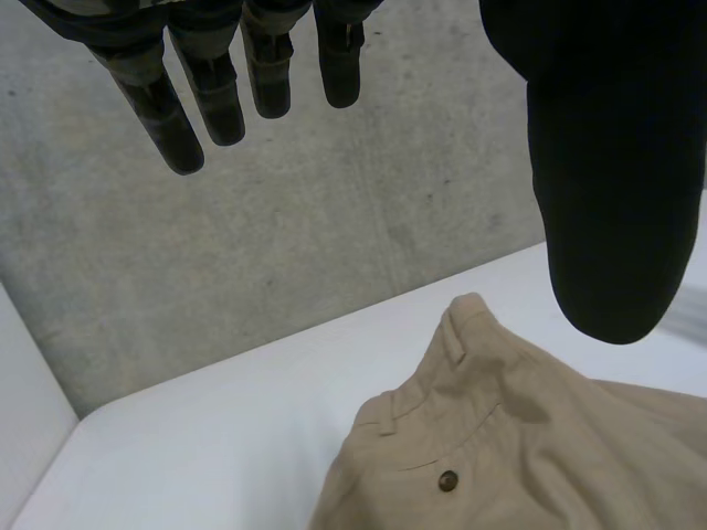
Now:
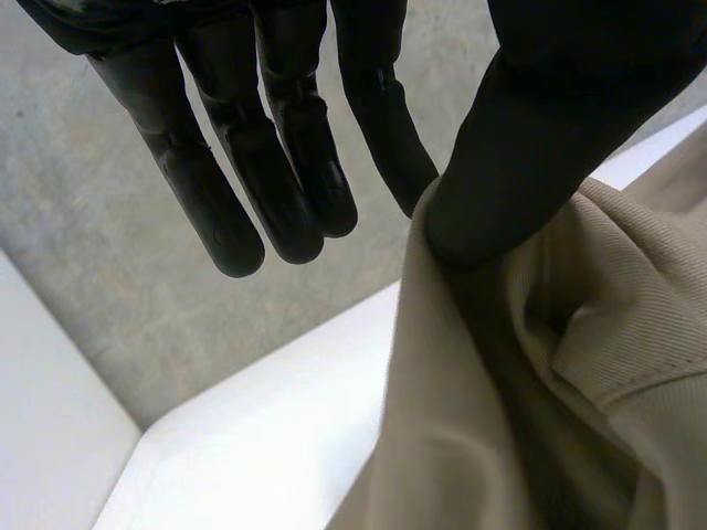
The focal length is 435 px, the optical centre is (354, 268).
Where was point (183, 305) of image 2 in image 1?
[143, 303]
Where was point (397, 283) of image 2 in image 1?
[349, 314]
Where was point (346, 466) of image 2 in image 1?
[278, 492]
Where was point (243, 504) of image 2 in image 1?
[179, 512]
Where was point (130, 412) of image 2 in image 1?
[70, 397]
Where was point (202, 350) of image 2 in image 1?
[153, 348]
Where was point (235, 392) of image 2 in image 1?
[180, 395]
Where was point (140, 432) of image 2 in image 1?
[78, 418]
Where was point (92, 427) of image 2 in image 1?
[31, 411]
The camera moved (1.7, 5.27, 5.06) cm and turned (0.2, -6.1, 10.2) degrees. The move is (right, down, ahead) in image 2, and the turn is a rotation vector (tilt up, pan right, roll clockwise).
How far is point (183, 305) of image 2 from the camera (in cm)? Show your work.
Match in image 1: (143, 303)
Lens distortion: small
Corrected for the turn = (143, 303) rotated by (-0.2, 6.1, -10.2) degrees = (206, 334)
Parallax in y = 334 - 305 = 29 px
Pixels from centre = 334 - 268 = 66 px
Depth = (focal length * move down - pixels from centre * move ahead) / parallax = (435 * 5.27 - 66 * 5.06) / 29 = (2292.45 - 333.96) / 29 = 1958.49 / 29 = 67.5 cm
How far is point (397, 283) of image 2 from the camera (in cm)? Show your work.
Match in image 1: (349, 314)
Lens distortion: small
Corrected for the turn = (349, 314) rotated by (-0.2, 6.1, -10.2) degrees = (404, 312)
Parallax in y = 312 - 283 = 29 px
Pixels from centre = 312 - 268 = 44 px
Depth = (focal length * move down - pixels from centre * move ahead) / parallax = (435 * 5.27 - 44 * 5.06) / 29 = (2292.45 - 222.64) / 29 = 2069.81 / 29 = 71.4 cm
